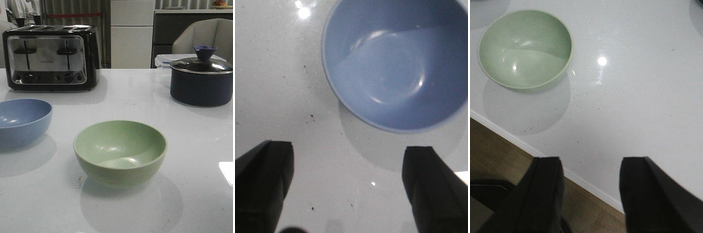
**Question:** If I'm looking through this camera, how far away is the green bowl at 525,48? Report lengths in cm. Just the number.
**Answer:** 38.9

**Question:** Depth estimate for the spot at pixel 484,110, please. Report lengths in cm. Just the number.
**Answer:** 36.5

**Question:** How far into the scene is the spot at pixel 488,221, counting from the camera? Report lengths in cm. Just the number.
**Answer:** 7.4

